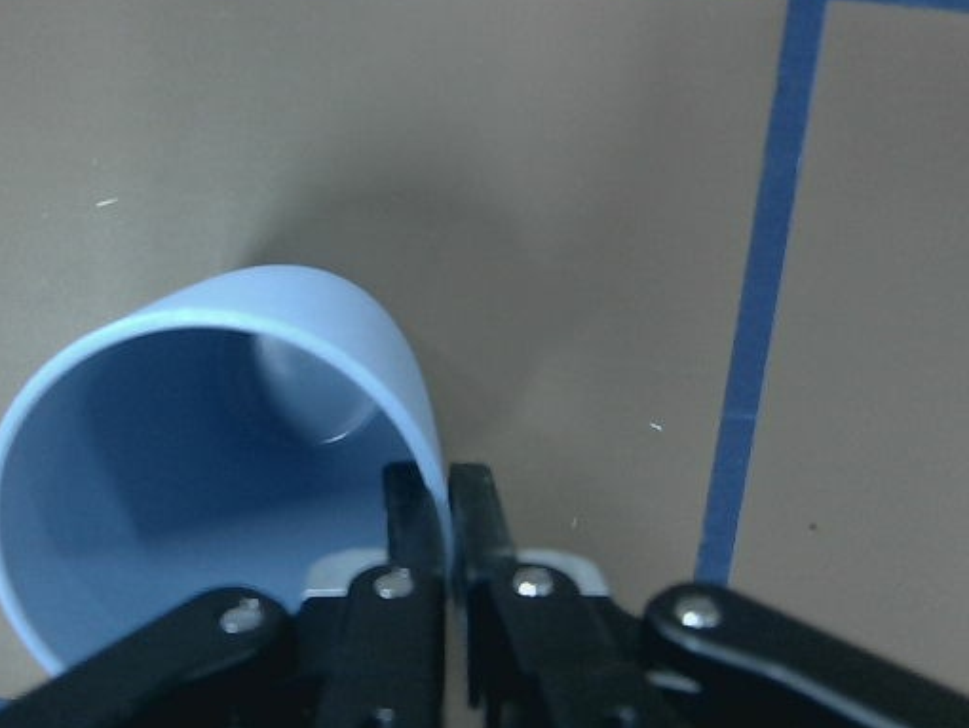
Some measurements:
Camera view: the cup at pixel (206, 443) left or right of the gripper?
left
